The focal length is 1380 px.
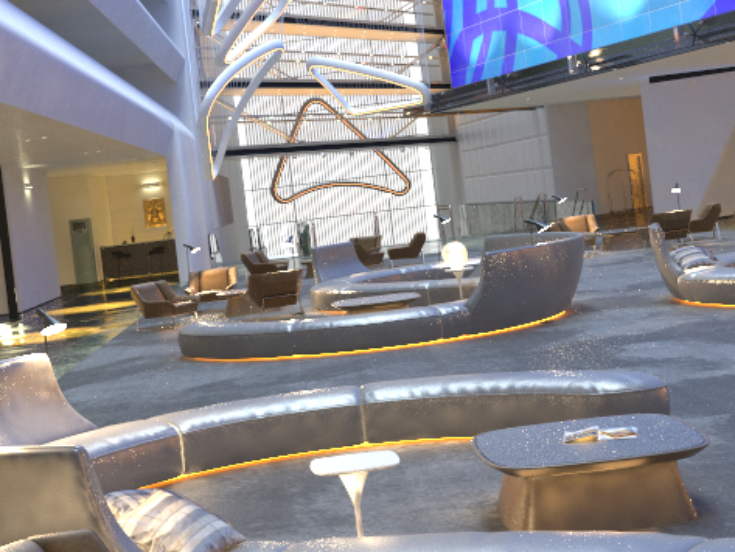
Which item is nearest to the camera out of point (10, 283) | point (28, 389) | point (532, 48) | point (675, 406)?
point (28, 389)

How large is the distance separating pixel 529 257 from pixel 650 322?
1617mm

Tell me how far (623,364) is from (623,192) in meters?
39.4

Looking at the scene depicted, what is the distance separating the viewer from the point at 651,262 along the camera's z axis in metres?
25.1

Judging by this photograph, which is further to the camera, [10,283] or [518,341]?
[10,283]

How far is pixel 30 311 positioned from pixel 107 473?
2342cm

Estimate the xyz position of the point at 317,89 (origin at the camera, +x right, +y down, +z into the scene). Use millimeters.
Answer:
(-2043, -7661, 56225)

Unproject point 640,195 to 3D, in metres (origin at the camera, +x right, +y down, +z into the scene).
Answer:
(10.05, -3.00, 51.25)

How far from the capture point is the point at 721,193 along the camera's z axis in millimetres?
38318

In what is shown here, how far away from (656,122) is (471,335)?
24.0m

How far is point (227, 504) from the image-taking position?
8.71 m

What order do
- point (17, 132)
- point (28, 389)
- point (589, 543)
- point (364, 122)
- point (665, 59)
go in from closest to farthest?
point (589, 543) → point (28, 389) → point (17, 132) → point (665, 59) → point (364, 122)

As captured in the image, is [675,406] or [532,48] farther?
[532,48]

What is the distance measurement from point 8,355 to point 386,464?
619 inches

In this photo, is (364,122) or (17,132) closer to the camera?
(17,132)

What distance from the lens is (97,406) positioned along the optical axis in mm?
13967

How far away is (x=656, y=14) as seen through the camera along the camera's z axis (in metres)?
34.6

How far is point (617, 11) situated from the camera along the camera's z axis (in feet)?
119

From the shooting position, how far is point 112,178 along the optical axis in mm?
48107

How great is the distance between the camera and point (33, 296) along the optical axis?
33.2m

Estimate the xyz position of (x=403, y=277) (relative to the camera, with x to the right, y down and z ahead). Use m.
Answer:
(0.63, 0.02, 24.66)

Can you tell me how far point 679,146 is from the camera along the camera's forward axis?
3842 cm

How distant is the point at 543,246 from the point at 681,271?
6.43 ft
